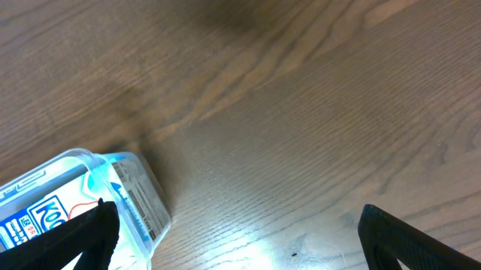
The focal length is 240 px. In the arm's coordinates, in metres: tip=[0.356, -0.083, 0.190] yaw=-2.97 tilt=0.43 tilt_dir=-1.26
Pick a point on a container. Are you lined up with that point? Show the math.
Container: pixel (58, 190)
Going straight down, the gripper lands at: (249, 163)
Gap right in the image ~ -0.220 m
Gap up in the image ~ -0.031 m
Image right, in the arm's axes = (cos(yaw), sin(yaw)) = (cos(-2.97), sin(-2.97)) = (-0.985, -0.171)
Image up, in the arm's axes = (-sin(yaw), cos(yaw)) = (0.171, -0.985)
Move = gap right * image right + gap up * image up = -0.220 * (-0.985, -0.171) + (-0.031) * (0.171, -0.985) = (0.211, 0.068) m
New position = tip + move = (0.356, -0.083) + (0.211, 0.068) = (0.567, -0.015) m
Distance to move = sqrt(0.211**2 + 0.068**2) = 0.222 m
Lined up (within 0.02 m)? 0.222 >= 0.02, so no
